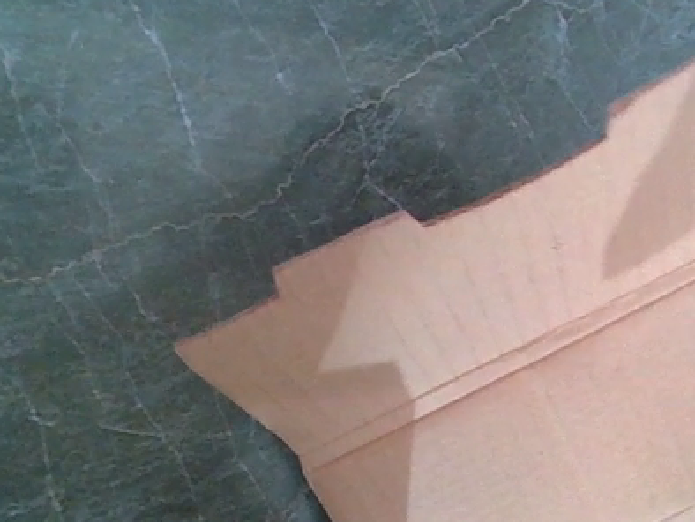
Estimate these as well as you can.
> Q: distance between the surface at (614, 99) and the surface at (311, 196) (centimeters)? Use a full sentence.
The 3D distance between the surface at (614, 99) and the surface at (311, 196) comes to 7.5 centimetres.
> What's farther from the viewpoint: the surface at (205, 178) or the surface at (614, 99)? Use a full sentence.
Between the surface at (614, 99) and the surface at (205, 178), the one that lies farther from the camera is the surface at (614, 99).
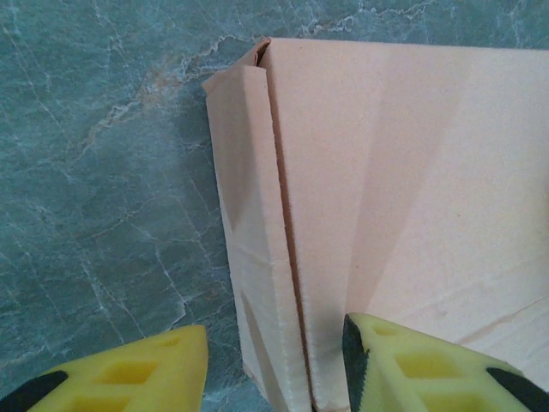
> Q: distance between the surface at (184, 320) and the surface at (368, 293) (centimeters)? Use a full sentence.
The 3D distance between the surface at (184, 320) and the surface at (368, 293) comes to 6.4 centimetres.
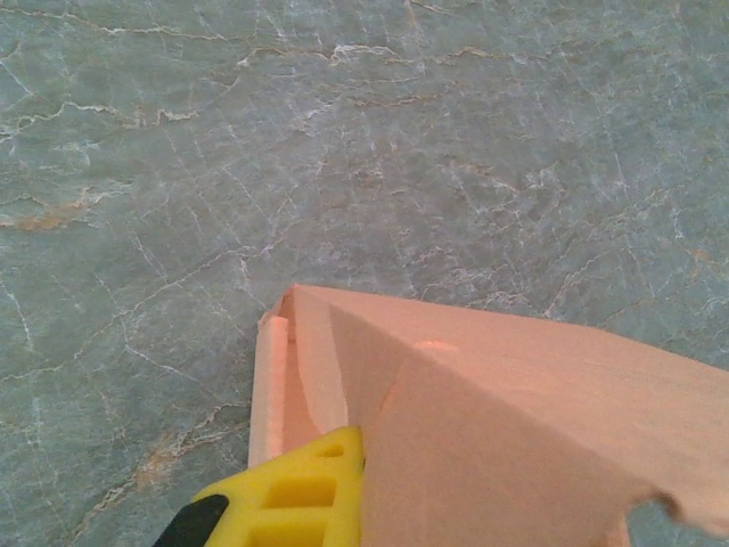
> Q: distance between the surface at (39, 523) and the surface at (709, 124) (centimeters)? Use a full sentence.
The 3D distance between the surface at (39, 523) and the surface at (709, 124) comes to 48.8 centimetres.
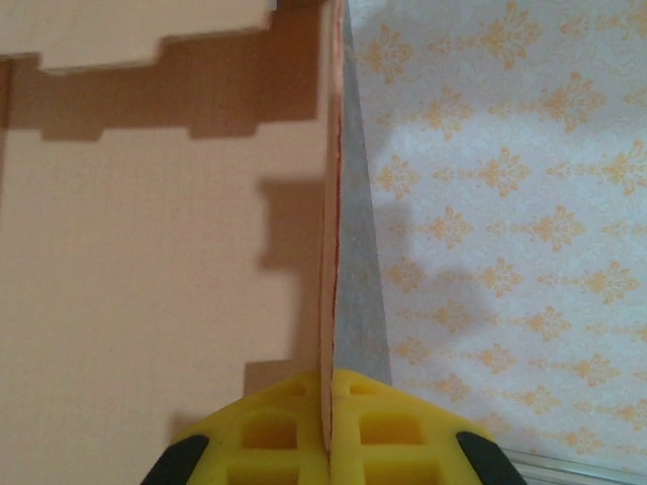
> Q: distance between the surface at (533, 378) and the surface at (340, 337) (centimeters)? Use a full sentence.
The 3D distance between the surface at (533, 378) and the surface at (340, 337) comes to 34.4 centimetres.
